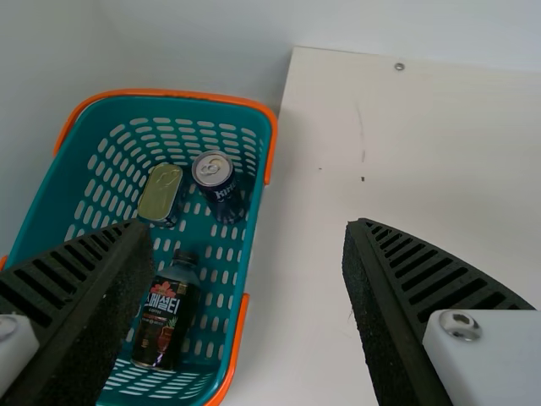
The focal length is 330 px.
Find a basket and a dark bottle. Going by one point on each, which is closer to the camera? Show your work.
Basket: at (241, 287), depth ≈ 32.7 cm
Dark bottle: at (169, 312), depth ≈ 45.2 cm
Compare the depths: 32.7 < 45.2
Closer to the camera: basket
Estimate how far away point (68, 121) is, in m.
0.422
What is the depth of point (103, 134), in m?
0.468
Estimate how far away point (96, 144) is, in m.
0.459
